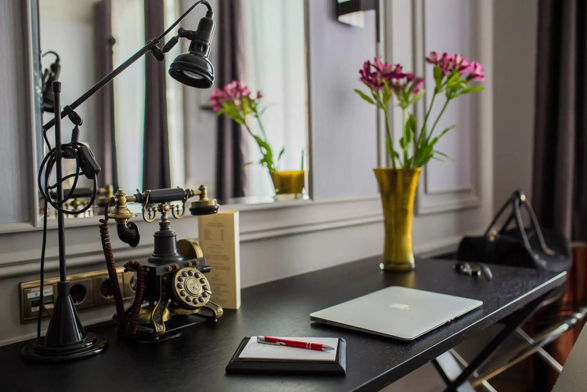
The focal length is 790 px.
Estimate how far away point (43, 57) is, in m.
1.632
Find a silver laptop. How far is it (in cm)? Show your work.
Location: (397, 312)
Opposite edges: (310, 317), (482, 304)
Size in pixels = √((482 − 310)² + (317 − 304)²) = 172 px
Actual size ≈ 34.8 cm
Distance = focal length × actual size ÷ size in pixels = 790 × 34.8 ÷ 172 = 159.8 cm
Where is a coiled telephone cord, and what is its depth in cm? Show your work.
Location: (115, 283)
Opposite edges: (104, 207), (134, 335)
Size in pixels = √((134 − 104)² + (335 − 207)²) = 131 px
Actual size ≈ 24.8 cm
Distance = focal length × actual size ÷ size in pixels = 790 × 24.8 ÷ 131 = 149.6 cm
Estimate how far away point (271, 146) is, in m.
2.186
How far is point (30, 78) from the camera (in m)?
1.550
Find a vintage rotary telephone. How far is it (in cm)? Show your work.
Location: (163, 267)
Opposite edges: (155, 190), (167, 338)
Size in pixels = √((167 − 155)² + (338 − 190)²) = 148 px
Actual size ≈ 28.7 cm
Distance = focal length × actual size ÷ size in pixels = 790 × 28.7 ÷ 148 = 153.2 cm
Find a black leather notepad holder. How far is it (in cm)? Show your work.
Location: (288, 364)
Opposite edges: (226, 367), (346, 363)
Size in pixels = √((346 − 226)² + (367 − 363)²) = 120 px
Actual size ≈ 19.9 cm
Distance = focal length × actual size ÷ size in pixels = 790 × 19.9 ÷ 120 = 131.0 cm
